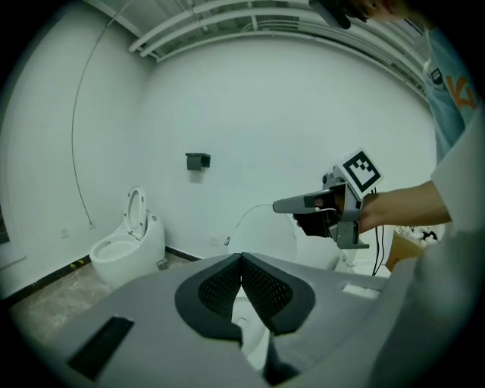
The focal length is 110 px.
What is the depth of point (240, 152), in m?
0.859
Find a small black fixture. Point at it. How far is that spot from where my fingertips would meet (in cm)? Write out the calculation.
Where the fingertips would meet: at (250, 246), depth ≈ 11.0 cm
Small black fixture: at (196, 160), depth ≈ 82.8 cm
Forward = object depth - fingertip depth = 82.8 - 11.0 = 71.8 cm
Right of the fingertips ≈ -35.9 cm
Down from the fingertips ≈ -31.6 cm
Straight-line distance = sqrt(forward^2 + right^2 + down^2) = sqrt(71.8^2 + (-35.9)^2 + (-31.6)^2) = 86.3 cm
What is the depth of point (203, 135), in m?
0.898
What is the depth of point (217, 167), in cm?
91.3
